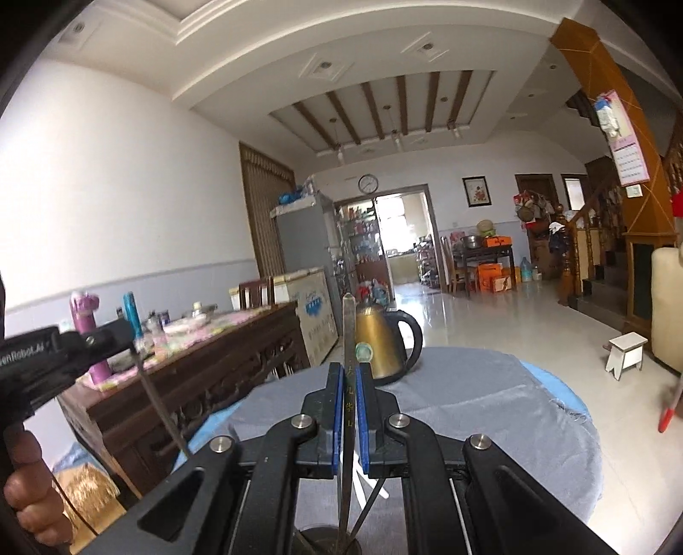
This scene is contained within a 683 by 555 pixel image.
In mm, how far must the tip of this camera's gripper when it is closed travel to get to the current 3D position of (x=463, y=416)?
436

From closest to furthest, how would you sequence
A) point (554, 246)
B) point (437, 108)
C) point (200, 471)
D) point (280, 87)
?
point (200, 471) → point (280, 87) → point (554, 246) → point (437, 108)

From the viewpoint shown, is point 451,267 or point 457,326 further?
point 451,267

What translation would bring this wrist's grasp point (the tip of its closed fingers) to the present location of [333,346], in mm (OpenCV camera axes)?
(-138, 463, 2757)

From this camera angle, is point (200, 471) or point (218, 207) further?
point (218, 207)

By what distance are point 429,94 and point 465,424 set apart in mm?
3485

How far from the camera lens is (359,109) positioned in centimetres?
264.9

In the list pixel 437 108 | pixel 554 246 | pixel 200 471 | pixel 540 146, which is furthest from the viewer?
pixel 540 146

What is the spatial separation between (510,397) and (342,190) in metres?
4.751

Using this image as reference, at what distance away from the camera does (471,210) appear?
4.138 metres

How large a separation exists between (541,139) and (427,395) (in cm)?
572.2

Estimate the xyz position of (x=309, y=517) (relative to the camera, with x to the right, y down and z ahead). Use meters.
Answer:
(-0.053, 0.313, 0.283)

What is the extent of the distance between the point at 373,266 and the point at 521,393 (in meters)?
4.371

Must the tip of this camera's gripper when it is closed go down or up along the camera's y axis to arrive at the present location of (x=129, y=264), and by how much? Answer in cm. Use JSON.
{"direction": "up", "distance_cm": 26.6}

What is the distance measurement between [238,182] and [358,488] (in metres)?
2.925

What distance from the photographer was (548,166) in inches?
136.75

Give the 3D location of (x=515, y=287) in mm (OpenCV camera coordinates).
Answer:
(2864, -241, 3776)

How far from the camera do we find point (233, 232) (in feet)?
7.700

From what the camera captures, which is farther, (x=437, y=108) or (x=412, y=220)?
(x=412, y=220)

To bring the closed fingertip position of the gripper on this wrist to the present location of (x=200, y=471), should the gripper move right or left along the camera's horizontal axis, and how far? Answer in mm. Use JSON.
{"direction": "left", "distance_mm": 41}

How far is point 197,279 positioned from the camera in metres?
1.812

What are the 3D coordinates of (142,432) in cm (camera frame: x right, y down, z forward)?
(-42.9, 27.7, 37.6)

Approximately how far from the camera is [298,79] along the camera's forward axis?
174.0 centimetres

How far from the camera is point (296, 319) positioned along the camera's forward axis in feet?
3.823

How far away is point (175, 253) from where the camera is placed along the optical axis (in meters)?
1.604

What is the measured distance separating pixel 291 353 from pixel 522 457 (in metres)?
0.954

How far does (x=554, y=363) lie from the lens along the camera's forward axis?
1.381 meters
